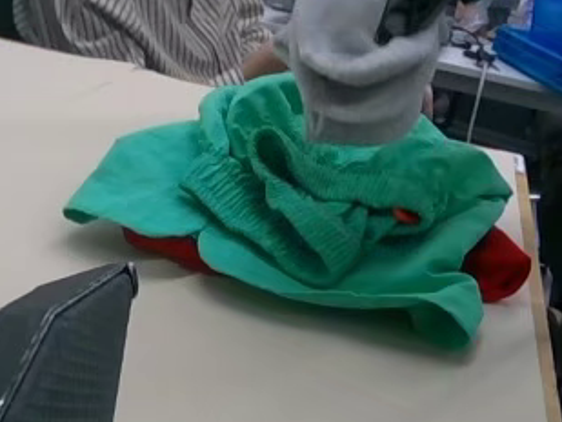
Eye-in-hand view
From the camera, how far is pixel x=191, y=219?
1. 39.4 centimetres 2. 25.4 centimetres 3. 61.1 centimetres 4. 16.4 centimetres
1
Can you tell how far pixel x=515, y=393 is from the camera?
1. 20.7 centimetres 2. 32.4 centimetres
2
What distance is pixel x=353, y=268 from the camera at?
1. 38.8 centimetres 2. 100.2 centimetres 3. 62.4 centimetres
1
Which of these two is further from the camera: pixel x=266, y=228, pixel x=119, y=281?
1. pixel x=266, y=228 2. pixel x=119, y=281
1
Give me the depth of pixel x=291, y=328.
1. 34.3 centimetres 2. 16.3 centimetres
1
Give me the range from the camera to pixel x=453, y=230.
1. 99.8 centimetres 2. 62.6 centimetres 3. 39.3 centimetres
3
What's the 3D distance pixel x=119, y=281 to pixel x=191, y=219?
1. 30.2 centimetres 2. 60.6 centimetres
1
